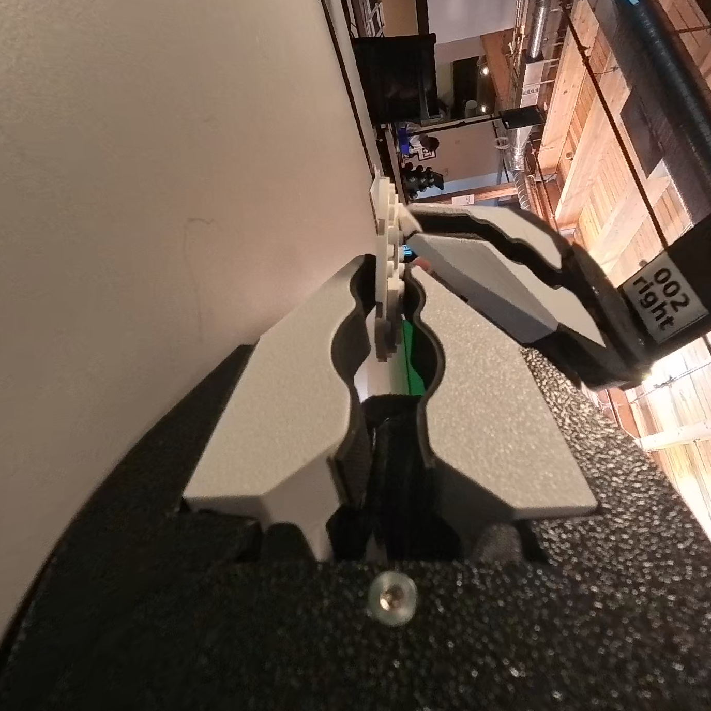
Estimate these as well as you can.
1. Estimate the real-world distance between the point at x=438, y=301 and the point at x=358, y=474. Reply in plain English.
Roughly 5.1 cm in a straight line.
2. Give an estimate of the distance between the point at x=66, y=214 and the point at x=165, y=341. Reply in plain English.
Looks like 3.2 cm.
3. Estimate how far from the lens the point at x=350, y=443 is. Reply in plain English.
Roughly 7.5 cm.
